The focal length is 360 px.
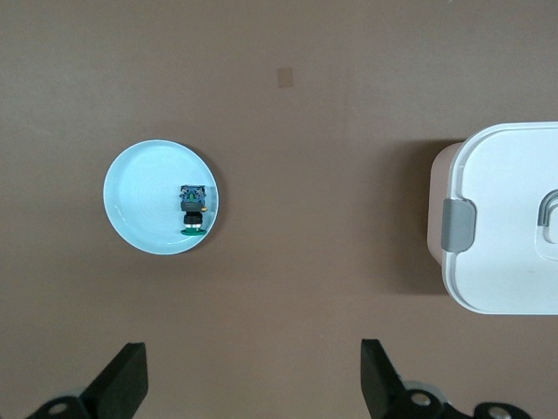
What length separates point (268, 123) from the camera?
0.568m

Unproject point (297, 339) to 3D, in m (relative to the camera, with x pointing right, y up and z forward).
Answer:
(0.033, -0.228, 0.633)

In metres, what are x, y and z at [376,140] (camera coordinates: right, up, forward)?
(0.152, 0.108, 0.567)

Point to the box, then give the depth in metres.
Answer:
(509, 224), 0.431 metres

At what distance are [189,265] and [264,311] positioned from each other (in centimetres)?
15.3

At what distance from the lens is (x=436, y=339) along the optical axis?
0.625 metres

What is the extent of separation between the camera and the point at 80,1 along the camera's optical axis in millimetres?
543

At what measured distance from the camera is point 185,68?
556 mm

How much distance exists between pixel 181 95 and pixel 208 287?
31.7 cm

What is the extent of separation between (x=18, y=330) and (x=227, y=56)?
1.981 feet

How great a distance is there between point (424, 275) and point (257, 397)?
1.211 feet

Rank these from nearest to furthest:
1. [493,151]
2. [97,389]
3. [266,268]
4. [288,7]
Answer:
[97,389] → [493,151] → [288,7] → [266,268]

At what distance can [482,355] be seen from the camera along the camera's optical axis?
629 millimetres

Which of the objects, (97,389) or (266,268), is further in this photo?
(266,268)

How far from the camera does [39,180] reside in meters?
0.594

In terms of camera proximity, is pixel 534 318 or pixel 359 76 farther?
pixel 534 318

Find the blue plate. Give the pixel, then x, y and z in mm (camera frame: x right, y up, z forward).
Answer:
(140, 201), at (-228, 13, 594)

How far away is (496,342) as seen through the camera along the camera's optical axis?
2.046ft

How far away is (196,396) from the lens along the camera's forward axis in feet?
2.163
